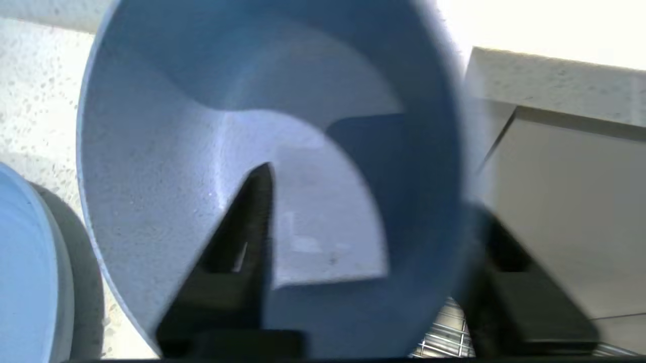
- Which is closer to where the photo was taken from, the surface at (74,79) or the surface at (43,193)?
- The surface at (43,193)
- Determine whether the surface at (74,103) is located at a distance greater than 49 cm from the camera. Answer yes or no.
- No
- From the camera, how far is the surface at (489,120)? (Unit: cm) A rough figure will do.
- ~24 cm
